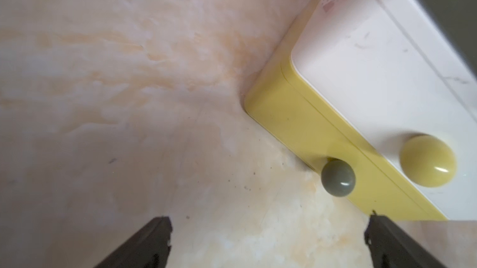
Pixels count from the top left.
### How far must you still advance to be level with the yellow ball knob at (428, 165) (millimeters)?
33 mm in the pointing direction.

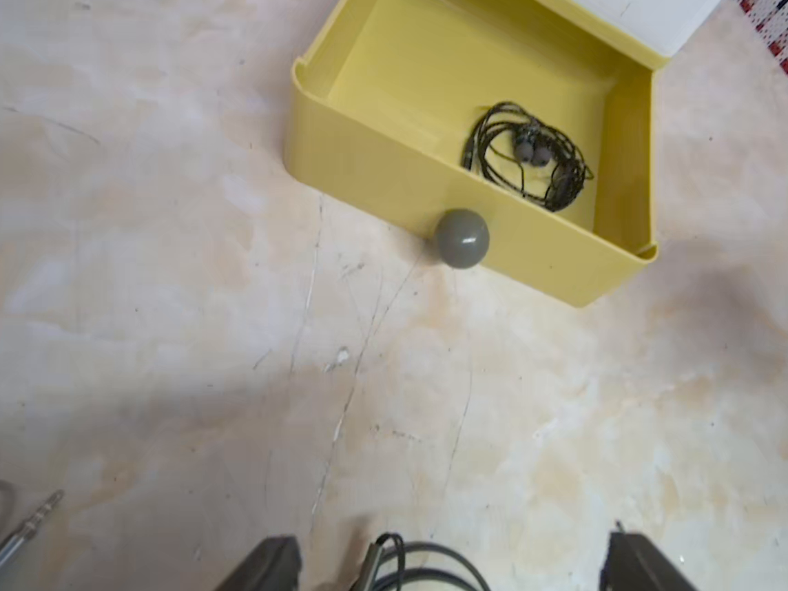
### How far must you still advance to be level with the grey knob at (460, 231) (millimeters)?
154 mm in the pointing direction.

